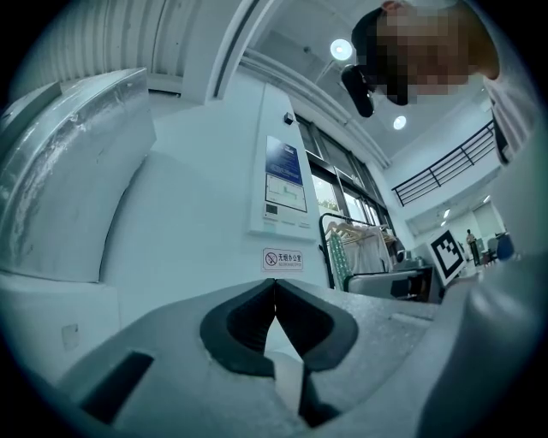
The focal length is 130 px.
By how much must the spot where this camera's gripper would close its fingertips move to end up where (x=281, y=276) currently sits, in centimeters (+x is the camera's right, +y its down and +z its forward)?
(2.7, 24.6, 49.4)

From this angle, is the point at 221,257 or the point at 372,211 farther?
the point at 372,211

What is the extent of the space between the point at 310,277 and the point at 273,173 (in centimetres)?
67.7

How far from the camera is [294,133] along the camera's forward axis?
4.223 ft

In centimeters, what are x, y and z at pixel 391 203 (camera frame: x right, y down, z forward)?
(391.5, -44.3, 342.5)

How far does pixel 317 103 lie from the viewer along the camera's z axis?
2.57 metres

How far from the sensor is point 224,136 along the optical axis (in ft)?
2.58

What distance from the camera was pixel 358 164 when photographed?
11.818 ft

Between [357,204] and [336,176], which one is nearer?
[336,176]

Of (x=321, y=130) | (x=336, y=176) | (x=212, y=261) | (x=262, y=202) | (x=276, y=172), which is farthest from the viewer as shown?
(x=321, y=130)

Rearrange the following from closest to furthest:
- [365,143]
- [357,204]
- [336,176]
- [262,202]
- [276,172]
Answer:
[262,202] → [276,172] → [336,176] → [357,204] → [365,143]

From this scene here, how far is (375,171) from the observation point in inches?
158.15

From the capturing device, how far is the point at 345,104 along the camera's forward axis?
273.1 cm

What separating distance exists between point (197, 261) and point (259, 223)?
0.32m

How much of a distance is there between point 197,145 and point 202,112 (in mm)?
421

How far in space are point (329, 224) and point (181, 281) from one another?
0.91 m

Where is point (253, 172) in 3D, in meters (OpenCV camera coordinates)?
(-0.121, -0.264, 0.743)

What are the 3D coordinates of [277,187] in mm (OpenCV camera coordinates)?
(22, -175, 775)

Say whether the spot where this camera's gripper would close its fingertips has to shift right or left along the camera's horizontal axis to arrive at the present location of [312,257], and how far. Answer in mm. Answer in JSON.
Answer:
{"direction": "right", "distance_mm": 228}

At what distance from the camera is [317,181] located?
1.81 m

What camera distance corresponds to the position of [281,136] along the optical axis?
3.578 feet

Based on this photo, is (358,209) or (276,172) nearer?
(276,172)

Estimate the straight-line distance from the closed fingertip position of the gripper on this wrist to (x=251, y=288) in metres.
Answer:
0.03

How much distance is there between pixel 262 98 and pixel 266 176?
5.002ft

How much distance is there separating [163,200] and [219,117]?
819 millimetres

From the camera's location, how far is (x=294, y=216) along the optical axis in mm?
745

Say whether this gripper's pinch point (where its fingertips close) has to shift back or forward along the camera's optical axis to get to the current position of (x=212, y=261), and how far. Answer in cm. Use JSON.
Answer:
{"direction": "forward", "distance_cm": 37.5}
